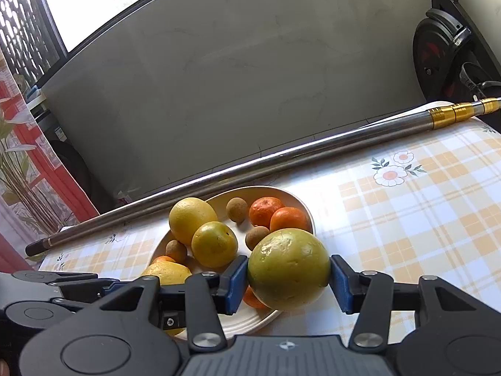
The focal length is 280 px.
Any idea how wide the round greenish-yellow citrus fruit @ (290, 262) is, in cm?
about 4.0 cm

I want to know how far the round greenish-yellow citrus fruit @ (290, 262) is from the camera. In cm, please.
about 11.9 cm

Depth reading at the cream round ceramic plate, in cm?
about 22.0 cm

What is the depth value of the long metal pole, in cm?
about 39.1 cm

